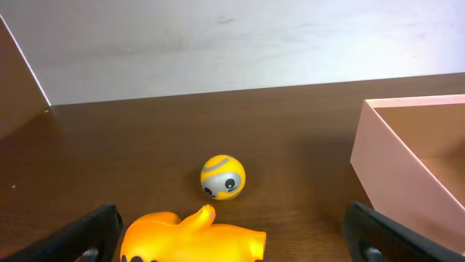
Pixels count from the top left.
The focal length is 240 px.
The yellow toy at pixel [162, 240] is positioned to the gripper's left.
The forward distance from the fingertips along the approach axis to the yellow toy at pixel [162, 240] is 7.7 centimetres.
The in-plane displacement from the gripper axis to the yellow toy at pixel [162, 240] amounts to 6.4 centimetres left and 11.0 centimetres down.
